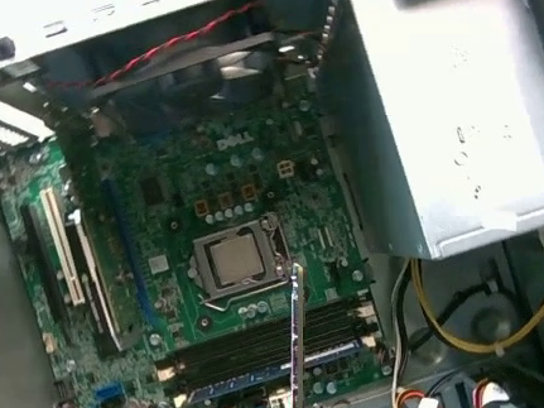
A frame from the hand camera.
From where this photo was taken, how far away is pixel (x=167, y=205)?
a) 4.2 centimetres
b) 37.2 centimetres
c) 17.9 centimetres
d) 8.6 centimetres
b
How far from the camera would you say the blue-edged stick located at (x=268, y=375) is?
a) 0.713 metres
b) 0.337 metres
b
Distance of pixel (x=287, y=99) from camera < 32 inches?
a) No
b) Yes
b
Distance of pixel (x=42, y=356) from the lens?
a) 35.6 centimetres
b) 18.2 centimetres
a
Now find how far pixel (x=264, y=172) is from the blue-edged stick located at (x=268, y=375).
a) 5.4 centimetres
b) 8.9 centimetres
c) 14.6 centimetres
c
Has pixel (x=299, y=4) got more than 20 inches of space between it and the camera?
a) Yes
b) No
b
